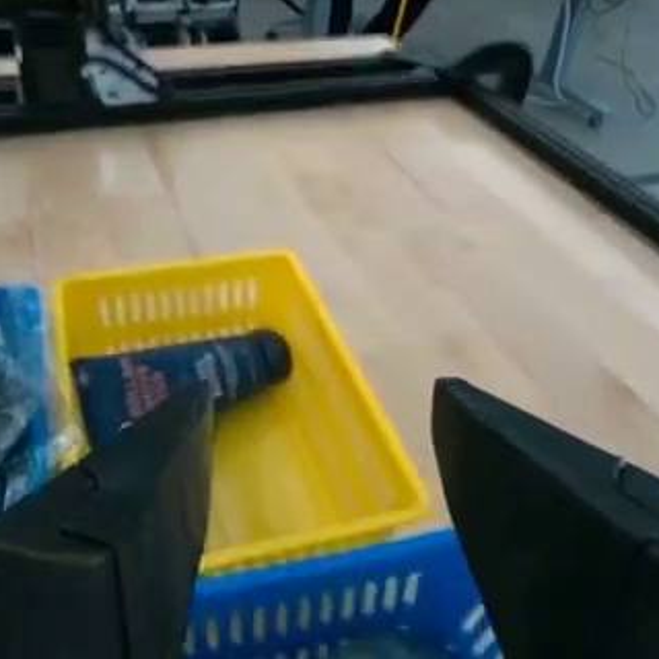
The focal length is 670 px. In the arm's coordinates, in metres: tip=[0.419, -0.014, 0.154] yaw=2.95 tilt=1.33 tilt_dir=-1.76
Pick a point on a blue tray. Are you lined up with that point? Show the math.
Blue tray: at (283, 610)
Spot straight below the gripper: below the picture
Gap right in the picture: about -0.001 m
Gap up in the picture: about 0.028 m
Picture right, in the arm's axes = (cos(yaw), sin(yaw)) = (cos(2.95), sin(2.95)) = (-0.982, 0.190)
Picture up, in the arm's axes = (-sin(yaw), cos(yaw)) = (-0.190, -0.982)
Move = gap right * picture right + gap up * picture up = -0.001 * (-0.982, 0.190) + 0.028 * (-0.190, -0.982) = (-0.004, -0.028) m
Goal = tip + move = (0.419, -0.014) + (-0.004, -0.028) = (0.415, -0.042) m
Length of the move = sqrt((-0.004)^2 + (-0.028)^2) = 0.028 m
Lined up (within 0.02 m)? 0.028 >= 0.02, so no
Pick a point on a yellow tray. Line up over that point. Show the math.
Yellow tray: at (320, 491)
Spot straight below the gripper: below the picture
Gap right in the picture: about 0.017 m
Gap up in the picture: about 0.101 m
Picture right, in the arm's axes = (cos(yaw), sin(yaw)) = (cos(2.95), sin(2.95)) = (-0.982, 0.190)
Picture up, in the arm's axes = (-sin(yaw), cos(yaw)) = (-0.190, -0.982)
Move = gap right * picture right + gap up * picture up = 0.017 * (-0.982, 0.190) + 0.101 * (-0.190, -0.982) = (-0.036, -0.096) m
Goal = tip + move = (0.419, -0.014) + (-0.036, -0.096) = (0.383, -0.110) m
Length of the move = sqrt((-0.036)^2 + (-0.096)^2) = 0.103 m
Already lined up (within 0.02 m)? 0.103 >= 0.02, so no
